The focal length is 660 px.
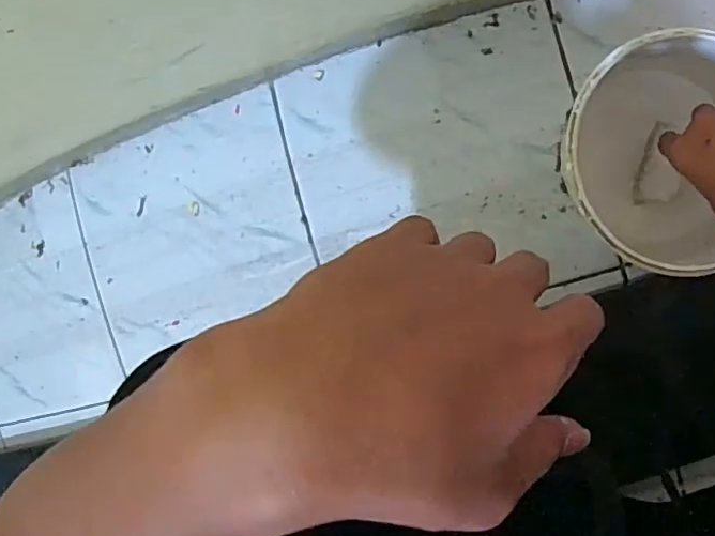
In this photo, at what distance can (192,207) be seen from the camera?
727mm

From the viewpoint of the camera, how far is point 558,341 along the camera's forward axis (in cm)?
19.5

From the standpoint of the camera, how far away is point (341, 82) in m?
0.663

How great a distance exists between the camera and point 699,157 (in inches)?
15.31

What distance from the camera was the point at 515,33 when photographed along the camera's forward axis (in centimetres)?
60.8

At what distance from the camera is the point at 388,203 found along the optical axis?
0.670m
